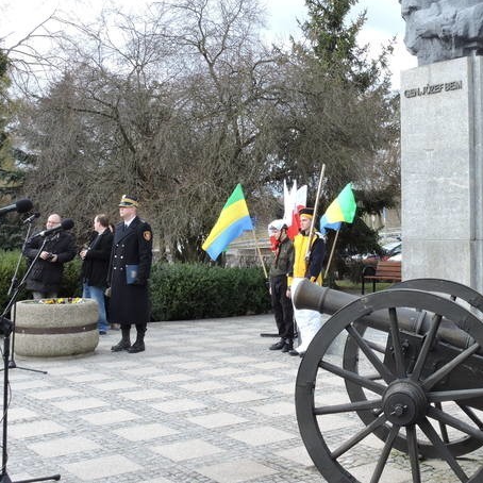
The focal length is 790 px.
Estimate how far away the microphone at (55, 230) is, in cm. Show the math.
Opposite edges: (30, 238), (74, 223)
True size across the line of sight ≈ 31.5 cm
Apparent size = sqrt((74 - 30)^2 + (238 - 223)^2) = 46 px
Distance from the camera = focal length * true size / apparent size = 790 * 31.5 / 46 = 541.0 cm
